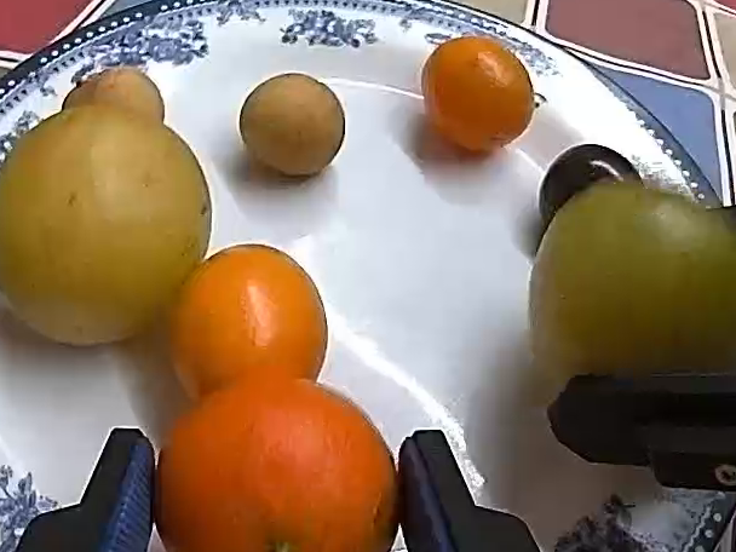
in the frame, does the orange at 274,473 sit left or right of the yellow-green fruit at 99,200? Answer in JSON.
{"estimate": "right"}
To get the orange at 274,473 onto the yellow-green fruit at 99,200, is the required image direction down or up? Answer in JSON.
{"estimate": "up"}
Does the yellow-green fruit at 99,200 measure under 0.1 m across? Answer in JSON.
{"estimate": true}
